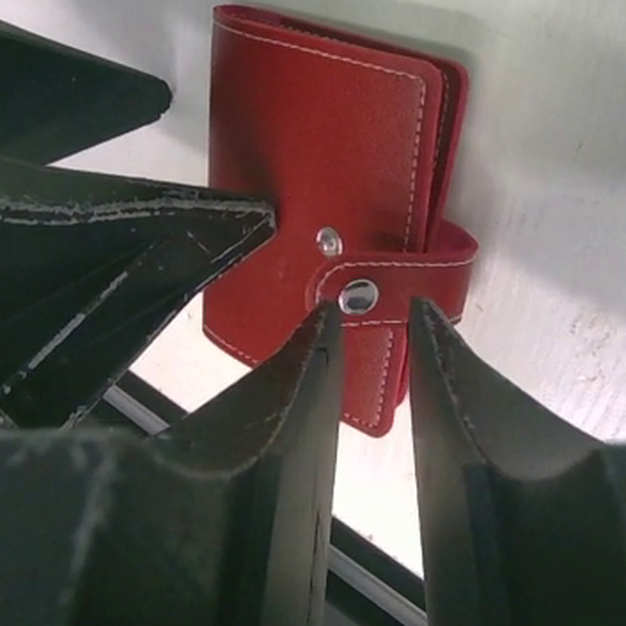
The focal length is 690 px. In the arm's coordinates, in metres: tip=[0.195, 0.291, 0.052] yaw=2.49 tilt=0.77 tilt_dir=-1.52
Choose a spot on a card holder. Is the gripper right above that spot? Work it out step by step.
Card holder: at (334, 123)
Going straight down, the gripper lands at: (428, 277)
Gap right in the picture ~ -0.030 m
Gap up in the picture ~ 0.034 m
Picture right, in the arm's axes = (cos(yaw), sin(yaw)) = (cos(2.49), sin(2.49)) = (-0.795, 0.606)
Picture up, in the arm's axes = (-sin(yaw), cos(yaw)) = (-0.606, -0.795)
Move = gap right * picture right + gap up * picture up = -0.030 * (-0.795, 0.606) + 0.034 * (-0.606, -0.795) = (0.003, -0.045) m
Goal = tip + move = (0.195, 0.291) + (0.003, -0.045) = (0.198, 0.246) m
Length of the move = sqrt(0.003**2 + (-0.045)**2) = 0.045 m
Lined up (within 0.02 m)? 0.045 >= 0.02, so no
